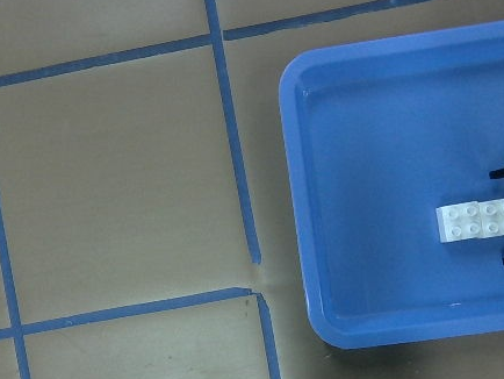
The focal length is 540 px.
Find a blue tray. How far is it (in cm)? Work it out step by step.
Pixel: (400, 123)
Edges: (450, 30), (489, 330)
Apparent span = √((489 − 450)² + (330 − 30)²) = 303 px
True span ≈ 26.5 cm
Depth = focal length × true span ÷ apparent span = 540 × 26.5 ÷ 303 = 47.2 cm
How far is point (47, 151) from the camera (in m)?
0.522
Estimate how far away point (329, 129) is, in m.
0.505
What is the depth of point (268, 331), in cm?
51.1
